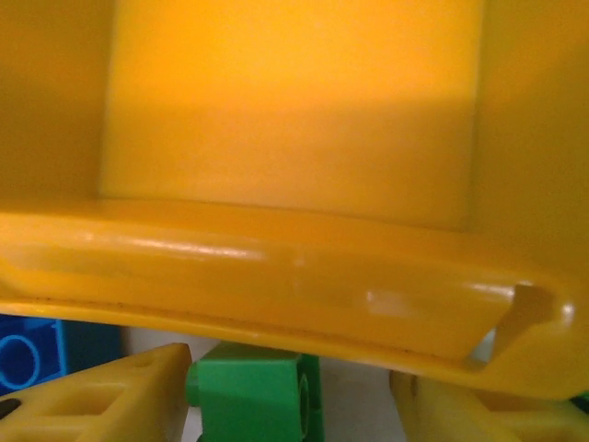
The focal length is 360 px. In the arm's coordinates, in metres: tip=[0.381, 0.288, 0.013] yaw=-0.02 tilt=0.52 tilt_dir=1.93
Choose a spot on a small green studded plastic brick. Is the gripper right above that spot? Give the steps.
Small green studded plastic brick: pixel (248, 396)
Going straight down, the gripper lands at: (297, 361)
Error right in the image: about -0.004 m
Error up in the image: about 0.002 m
Image right, in the arm's axes = (cos(yaw), sin(yaw)) = (cos(-0.02), sin(-0.02)) = (1.000, -0.020)
Image up, in the arm's axes = (-sin(yaw), cos(yaw)) = (0.020, 1.000)
Move = error right * image right + error up * image up = -0.004 * (1.000, -0.020) + 0.002 * (0.020, 1.000) = (-0.004, 0.002) m
Goal = tip + move = (0.381, 0.288) + (-0.004, 0.002) = (0.377, 0.290) m
Length of the move = sqrt((-0.004)^2 + 0.002^2) = 0.004 m
Lined up (within 0.02 m)? 0.004 < 0.02, so yes
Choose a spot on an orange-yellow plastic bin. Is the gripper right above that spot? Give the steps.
Orange-yellow plastic bin: pixel (276, 276)
Going straight down, the gripper lands at: (297, 361)
Error right in the image: about 0.005 m (measured in the arm's xy plane; from this camera angle, the point appears left of the landing spot)
Error up in the image: about 0.027 m
Image right, in the arm's axes = (cos(yaw), sin(yaw)) = (cos(-0.02), sin(-0.02)) = (1.000, -0.020)
Image up, in the arm's axes = (-sin(yaw), cos(yaw)) = (0.020, 1.000)
Move = error right * image right + error up * image up = 0.005 * (1.000, -0.020) + 0.027 * (0.020, 1.000) = (0.006, 0.027) m
Goal = tip + move = (0.381, 0.288) + (0.006, 0.027) = (0.387, 0.315) m
Length of the move = sqrt(0.006^2 + 0.027^2) = 0.028 m
Lined up (within 0.02 m)? 0.028 >= 0.02, so no
